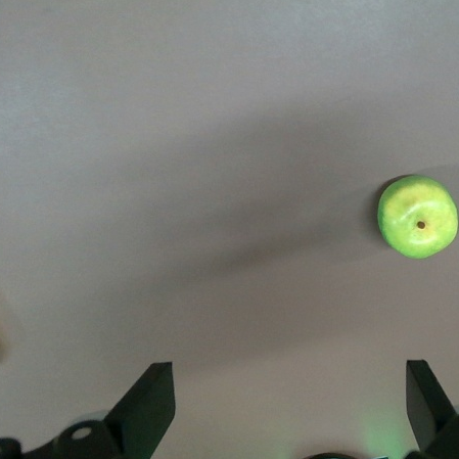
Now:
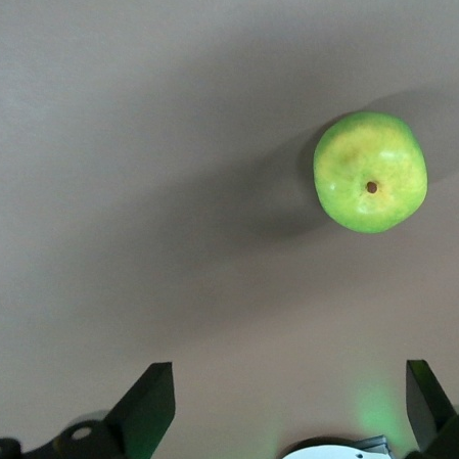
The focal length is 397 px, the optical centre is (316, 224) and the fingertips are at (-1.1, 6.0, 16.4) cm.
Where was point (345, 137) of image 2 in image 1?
[407, 189]
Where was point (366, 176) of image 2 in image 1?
[418, 217]
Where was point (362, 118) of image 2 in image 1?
[418, 178]
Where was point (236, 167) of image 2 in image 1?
[317, 204]
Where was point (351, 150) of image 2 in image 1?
[411, 198]
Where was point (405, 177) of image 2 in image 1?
[445, 219]
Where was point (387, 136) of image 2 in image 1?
[436, 192]
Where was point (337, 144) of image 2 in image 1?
[402, 193]
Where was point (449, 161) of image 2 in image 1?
out of view
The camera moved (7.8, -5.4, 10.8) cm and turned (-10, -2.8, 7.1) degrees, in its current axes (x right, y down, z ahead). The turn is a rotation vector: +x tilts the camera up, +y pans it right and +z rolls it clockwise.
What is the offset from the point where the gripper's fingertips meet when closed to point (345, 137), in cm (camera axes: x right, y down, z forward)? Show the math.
Match in image 1: (407, 189)
Lens distortion: small
Without the rotation = (407, 189) rotated by (10, 2.8, -7.1) degrees = (421, 104)
Shift in x = 421 − 345 = 76 px
Pixels from centre = 421 − 316 = 105 px
Depth = (focal length × move right − pixels from centre × move ahead) / shift = (397 × 7.8 − 105 × 10.8) / 76 = (3096.6 − 1134) / 76 = 1962.6 / 76 = 25.8 cm
Right of the camera = (x − centre x) × depth / focal length = (345 − 316) × 25.8 / 397 = 1.9 cm
Down from the camera = (y − centre y) × depth / focal length = (137 − 224) × 25.8 / 397 = -5.7 cm
From the fingertips = (right, down, depth) − fingertips = (1.9, -5.7, 25.8) − (-1.1, 6.0, 16.4) = (3.0, -11.7, 9.4) cm
If I closed now, would that point be between the fingertips? no
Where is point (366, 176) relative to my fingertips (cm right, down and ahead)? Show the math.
Match in image 1: (418, 217)
Lens distortion: small
Without the rotation = (418, 217) rotated by (10, 2.8, -7.1) degrees = (435, 132)
Shift in x = 435 − 366 = 69 px
Pixels from centre = 435 − 316 = 119 px
Depth = (focal length × move right − pixels from centre × move ahead) / shift = (397 × 7.8 − 119 × 10.8) / 69 = (3096.6 − 1285.2) / 69 = 1811.4 / 69 = 26.3 cm
Right of the camera = (x − centre x) × depth / focal length = (366 − 316) × 26.3 / 397 = 3.3 cm
Down from the camera = (y − centre y) × depth / focal length = (176 − 224) × 26.3 / 397 = -3.2 cm
From the fingertips = (right, down, depth) − fingertips = (3.3, -3.2, 26.3) − (-1.1, 6.0, 16.4) = (4.4, -9.2, 9.9) cm
If I closed now, would that point be between the fingertips? no
